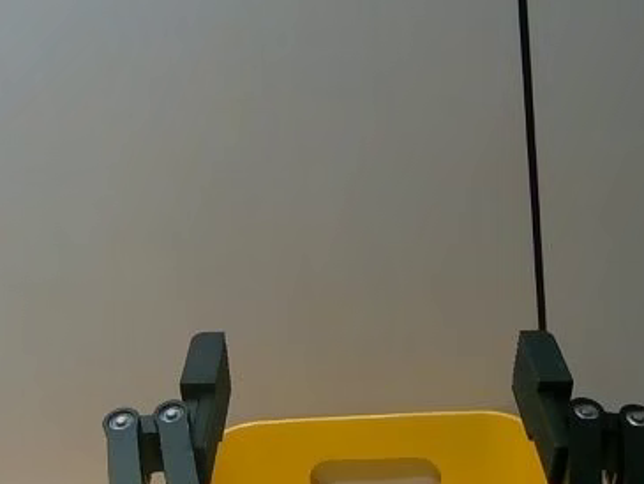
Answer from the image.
Say the depth of the spot at pixel (x=501, y=142).
1: 19.6 cm 2: 33.9 cm 3: 58.4 cm 4: 11.4 cm
2
What's the distance to the spot at pixel (x=90, y=22) from the camera position?
1: 61.6 cm 2: 34.7 cm
2
Which object lies further away from the lens, the spot at pixel (x=157, y=343) or the spot at pixel (x=456, y=136)?
1: the spot at pixel (x=456, y=136) 2: the spot at pixel (x=157, y=343)
2
In this picture, how far from the camera is the spot at pixel (x=27, y=336)?
1: 170.8 cm 2: 86.2 cm 3: 21.9 cm 4: 43.5 cm
4
How far into the scene is the spot at pixel (x=117, y=230), counting from the camera?
1: 39.4 cm 2: 63.9 cm
1
